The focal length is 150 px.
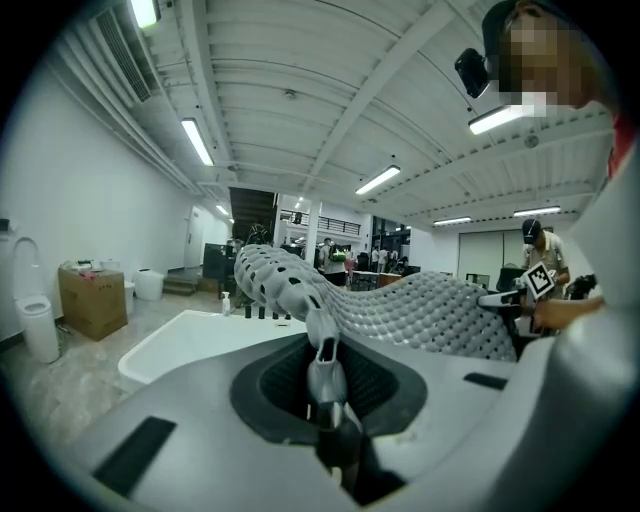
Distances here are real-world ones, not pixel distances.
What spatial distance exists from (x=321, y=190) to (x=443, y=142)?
302.5cm

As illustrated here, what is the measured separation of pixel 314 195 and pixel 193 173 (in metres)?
3.163

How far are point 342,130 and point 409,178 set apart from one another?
1.926m

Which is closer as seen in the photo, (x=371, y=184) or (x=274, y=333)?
(x=274, y=333)

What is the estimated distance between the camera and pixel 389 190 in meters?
3.360

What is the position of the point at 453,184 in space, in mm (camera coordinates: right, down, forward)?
(2829, -1558, 2444)

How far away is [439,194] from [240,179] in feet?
16.407

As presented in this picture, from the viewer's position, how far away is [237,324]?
2.965ft

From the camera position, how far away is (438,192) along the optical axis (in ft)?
9.647

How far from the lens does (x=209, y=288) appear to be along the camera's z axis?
304.1 cm

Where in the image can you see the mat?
(420, 310)

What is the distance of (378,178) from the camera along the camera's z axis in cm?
244.4

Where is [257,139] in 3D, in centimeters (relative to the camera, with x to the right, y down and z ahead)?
(-108.7, -200.0, 207.3)

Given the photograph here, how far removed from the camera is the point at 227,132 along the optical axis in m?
1.816

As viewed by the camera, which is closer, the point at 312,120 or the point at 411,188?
the point at 312,120

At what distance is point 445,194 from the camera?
2941mm

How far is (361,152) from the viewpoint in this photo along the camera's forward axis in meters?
2.263

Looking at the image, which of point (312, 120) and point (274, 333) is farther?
point (312, 120)
